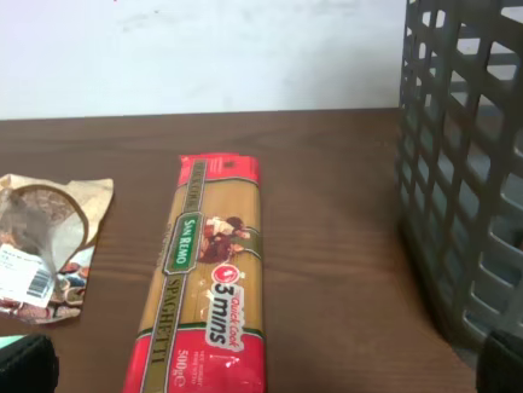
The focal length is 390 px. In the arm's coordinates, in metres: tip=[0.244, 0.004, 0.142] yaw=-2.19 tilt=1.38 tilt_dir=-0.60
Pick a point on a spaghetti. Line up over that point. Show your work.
Spaghetti: at (209, 307)
Spot straight below the gripper: below the image
Offset right in the image ≈ -0.028 m
Offset up in the image ≈ 0.121 m
Image right, in the arm's axes = (cos(yaw), sin(yaw)) = (cos(-2.19), sin(-2.19)) = (-0.580, -0.814)
Image up, in the arm's axes = (-sin(yaw), cos(yaw)) = (0.814, -0.580)
Move = offset right × image right + offset up × image up = -0.028 × (-0.580, -0.814) + 0.121 × (0.814, -0.580) = (0.115, -0.047) m
Goal = tip + move = (0.244, 0.004) + (0.115, -0.047) = (0.359, -0.043) m
Length of the move = √(0.115² + (-0.047)²) = 0.124 m
Lined up already (within 0.02 m)? 0.124 ≥ 0.02, so no
